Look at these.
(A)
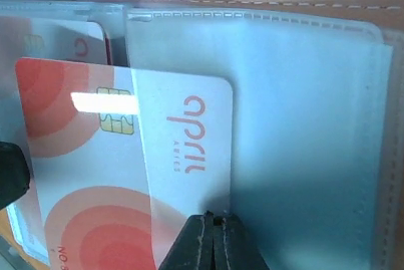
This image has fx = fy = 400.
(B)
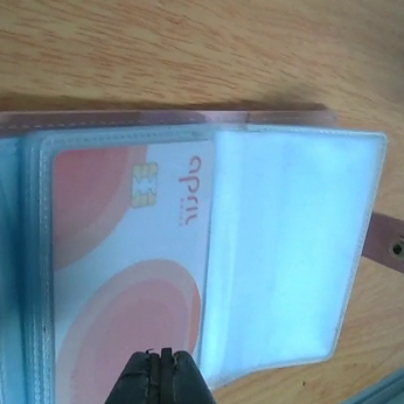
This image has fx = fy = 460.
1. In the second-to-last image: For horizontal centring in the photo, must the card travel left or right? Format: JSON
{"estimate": "right"}
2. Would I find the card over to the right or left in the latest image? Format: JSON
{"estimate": "left"}
